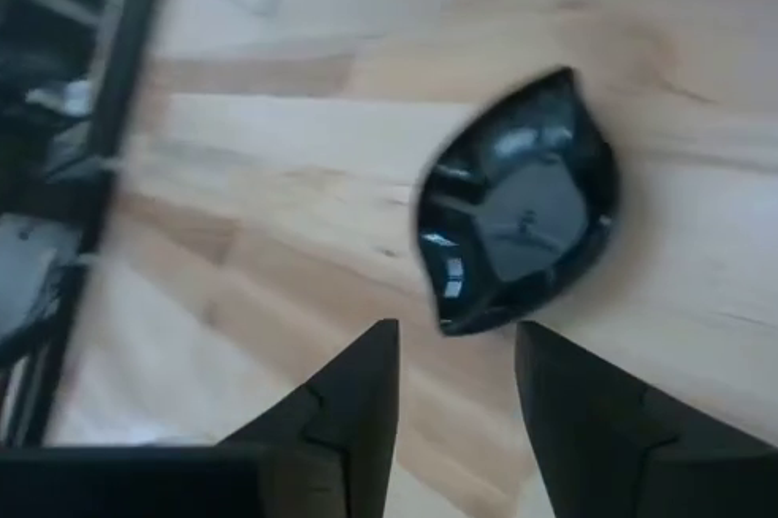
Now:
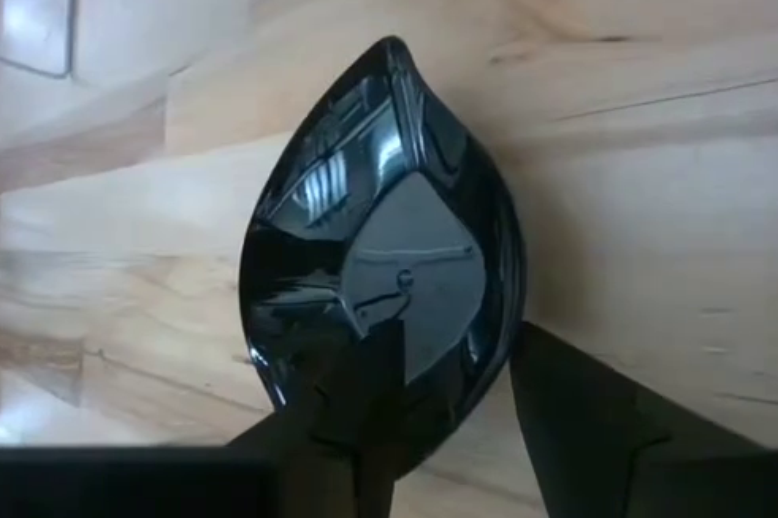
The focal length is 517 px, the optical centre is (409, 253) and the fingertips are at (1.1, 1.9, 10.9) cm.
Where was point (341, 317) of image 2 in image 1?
[476, 232]
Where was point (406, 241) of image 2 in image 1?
[535, 193]
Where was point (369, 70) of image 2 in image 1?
[545, 86]
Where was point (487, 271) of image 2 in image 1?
[587, 221]
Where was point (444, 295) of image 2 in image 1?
[552, 232]
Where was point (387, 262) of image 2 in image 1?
[518, 203]
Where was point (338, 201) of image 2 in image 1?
[494, 161]
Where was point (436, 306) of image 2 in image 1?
[544, 237]
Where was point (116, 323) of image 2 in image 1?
[273, 212]
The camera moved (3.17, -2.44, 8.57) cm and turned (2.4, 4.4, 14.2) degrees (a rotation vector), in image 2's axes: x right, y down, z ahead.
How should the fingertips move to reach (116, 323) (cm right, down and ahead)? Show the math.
Same point in image 1: (273, 212)
Lens distortion: small
With the camera's turn undone = (273, 212) rotated by (-2.4, -4.4, -14.2) degrees = (227, 273)
Parallax in x = 227 - 116 = 111 px
Pixels from centre = 227 - 409 = -182 px
Depth = (focal length * move right - pixels from centre * move ahead) / parallax = (517 * 3.17 - (-182) * 8.57) / 111 = (1638.89 - (-1559.74)) / 111 = 3198.63 / 111 = 28.8 cm
Right of the camera ~ -16.5 cm
Down from the camera ~ 4.0 cm
Offset = (right, down, depth) - fingertips = (-16.5, 4.0, 28.8) - (1.1, 1.9, 10.9) = (-17.6, 2.1, 17.9) cm
Is that point where the fingertips would close? no
